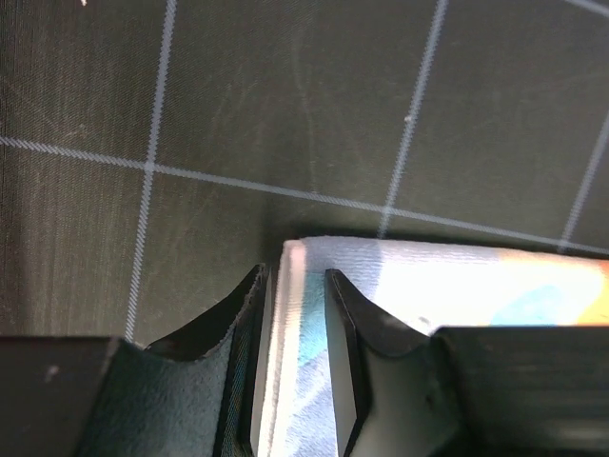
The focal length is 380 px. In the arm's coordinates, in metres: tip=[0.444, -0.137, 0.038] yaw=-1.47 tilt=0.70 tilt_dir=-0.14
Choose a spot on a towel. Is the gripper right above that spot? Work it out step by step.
Towel: at (432, 286)
Going straight down, the gripper lands at: (294, 271)
Offset right in the picture ≈ 0.065 m
Offset up in the picture ≈ -0.012 m
Picture right, in the arm's axes = (cos(yaw), sin(yaw)) = (cos(-1.47), sin(-1.47)) = (0.101, -0.995)
Picture up, in the arm's axes = (-sin(yaw), cos(yaw)) = (0.995, 0.101)
Move = offset right × picture right + offset up × picture up = 0.065 × (0.101, -0.995) + (-0.012) × (0.995, 0.101) = (-0.005, -0.066) m
New position = tip + move = (0.444, -0.137) + (-0.005, -0.066) = (0.439, -0.203) m
Length of the move = √((-0.005)² + (-0.066)²) = 0.066 m
Lined up (within 0.02 m)? 0.066 ≥ 0.02, so no
